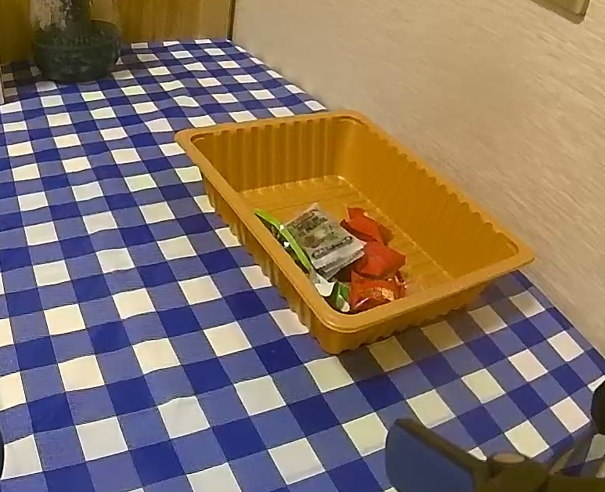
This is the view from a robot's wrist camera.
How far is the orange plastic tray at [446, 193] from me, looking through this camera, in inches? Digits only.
20.5
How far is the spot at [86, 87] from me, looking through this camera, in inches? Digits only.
28.5
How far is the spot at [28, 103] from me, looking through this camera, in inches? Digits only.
26.3
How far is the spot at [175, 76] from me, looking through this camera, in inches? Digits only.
30.9
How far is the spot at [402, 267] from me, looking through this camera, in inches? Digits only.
20.5
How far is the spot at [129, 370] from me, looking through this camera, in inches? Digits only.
14.9
